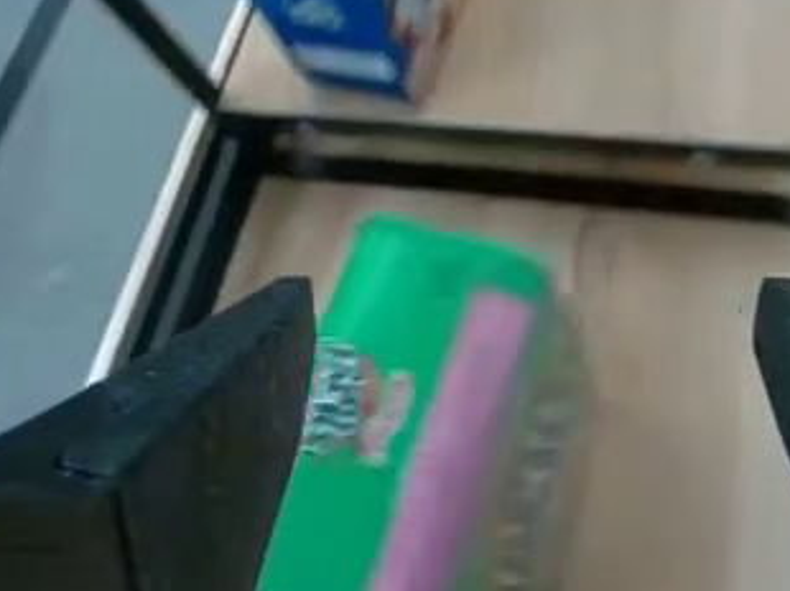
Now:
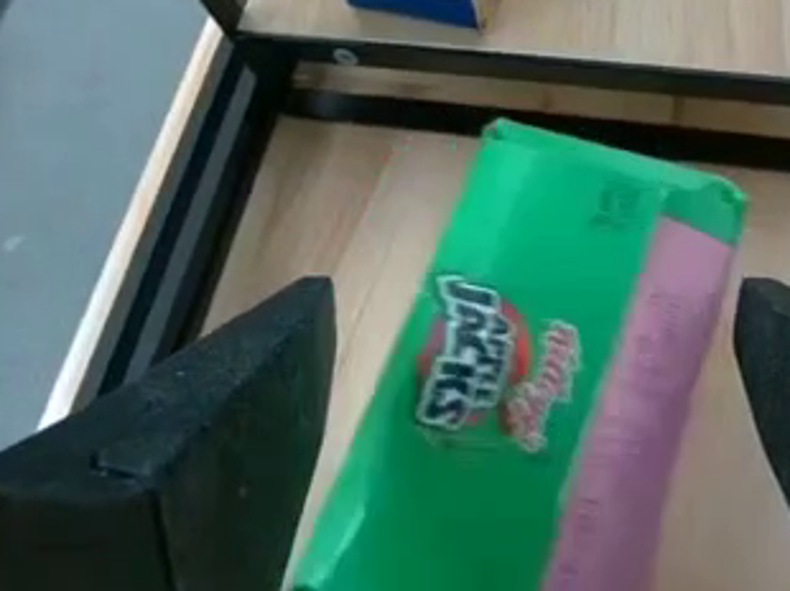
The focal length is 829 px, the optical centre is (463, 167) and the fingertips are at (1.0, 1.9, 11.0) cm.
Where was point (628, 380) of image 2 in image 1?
[446, 412]
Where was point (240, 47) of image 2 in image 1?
[222, 121]
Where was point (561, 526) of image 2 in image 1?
[392, 521]
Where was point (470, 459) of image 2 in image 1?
[332, 474]
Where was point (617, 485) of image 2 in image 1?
[436, 490]
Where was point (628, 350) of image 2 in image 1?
[447, 389]
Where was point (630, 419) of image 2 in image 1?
[447, 441]
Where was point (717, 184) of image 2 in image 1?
[523, 260]
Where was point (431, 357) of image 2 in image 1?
[312, 399]
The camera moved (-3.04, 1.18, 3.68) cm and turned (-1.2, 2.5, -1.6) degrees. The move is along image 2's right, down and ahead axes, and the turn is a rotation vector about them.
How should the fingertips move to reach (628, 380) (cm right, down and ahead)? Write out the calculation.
Same point in image 1: (446, 412)
Lens distortion: small
Corrected for the turn = (446, 412) rotated by (1.2, -2.5, 1.6) degrees = (403, 393)
Parallax in x = 403 - 628 = -225 px
Pixels from centre = 403 - 463 = -60 px
Depth = (focal length × move right - pixels from centre × move ahead) / parallax = (829 × (-3.04) - (-60) × 3.68) / (-225) = (-2520.16 - (-220.8)) / (-225) = -2299.36 / (-225) = 10.2 cm
Right of the camera = (x - centre x) × depth / focal length = (628 - 463) × 10.2 / 829 = 2.0 cm
Down from the camera = (y - centre y) × depth / focal length = (380 - 167) × 10.2 / 829 = 2.6 cm
From the fingertips = (right, down, depth) - fingertips = (2.0, 2.6, 10.2) - (1.0, 1.9, 11.0) = (1.0, 0.7, -0.8) cm
Between the fingers? yes
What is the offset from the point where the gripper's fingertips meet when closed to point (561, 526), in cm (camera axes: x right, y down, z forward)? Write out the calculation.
Same point in image 1: (392, 521)
Lens distortion: small
Corrected for the turn = (392, 521) rotated by (1.2, -2.5, 1.6) degrees = (347, 500)
Parallax in x = 347 - 561 = -214 px
Pixels from centre = 347 - 463 = -116 px
Depth = (focal length × move right - pixels from centre × move ahead) / parallax = (829 × (-3.04) - (-116) × 3.68) / (-214) = (-2520.16 - (-426.88)) / (-214) = -2093.28 / (-214) = 9.8 cm
Right of the camera = (x - centre x) × depth / focal length = (561 - 463) × 9.8 / 829 = 1.2 cm
Down from the camera = (y - centre y) × depth / focal length = (526 - 167) × 9.8 / 829 = 4.2 cm
From the fingertips = (right, down, depth) - fingertips = (1.2, 4.2, 9.8) - (1.0, 1.9, 11.0) = (0.2, 2.3, -1.2) cm
Between the fingers? no
